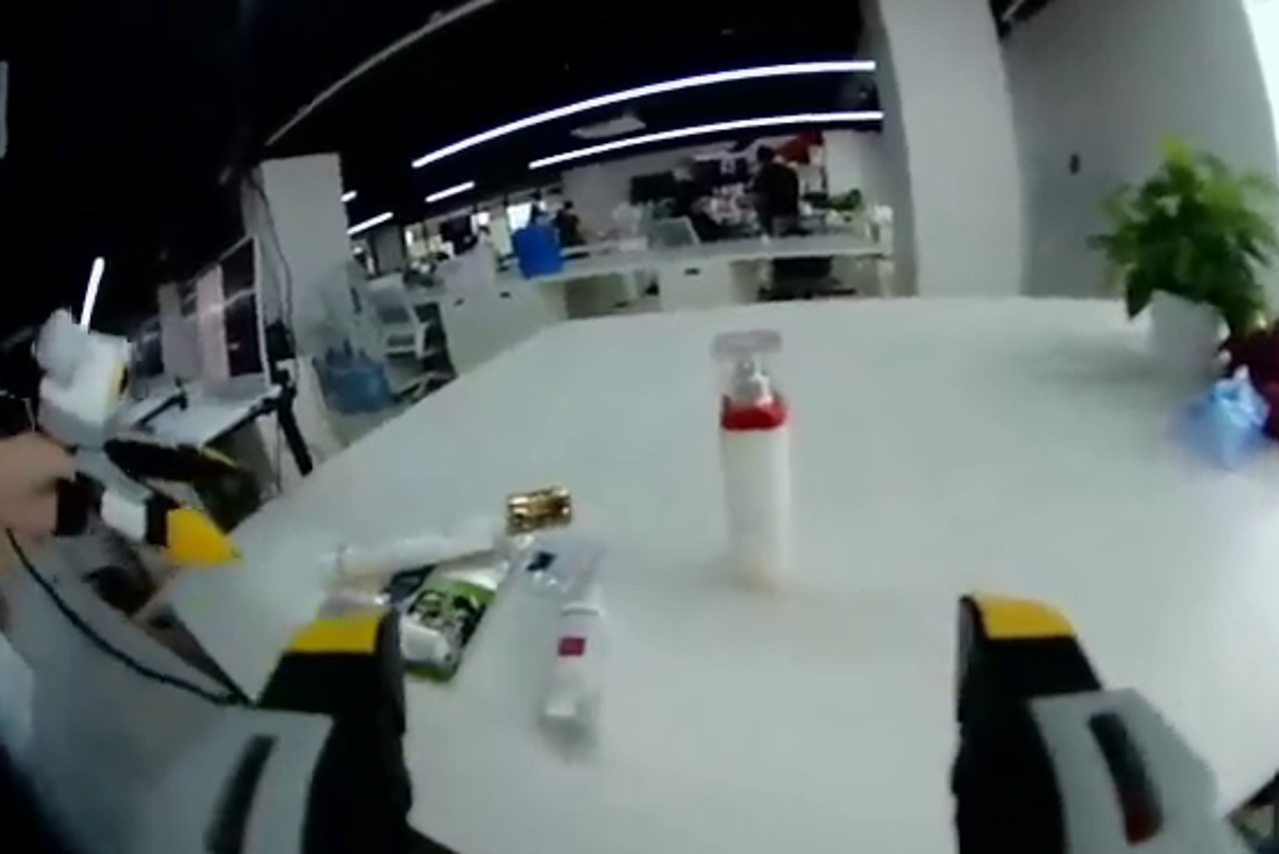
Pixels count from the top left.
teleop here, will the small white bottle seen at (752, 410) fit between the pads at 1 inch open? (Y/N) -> N
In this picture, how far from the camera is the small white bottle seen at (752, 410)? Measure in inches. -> 10.6
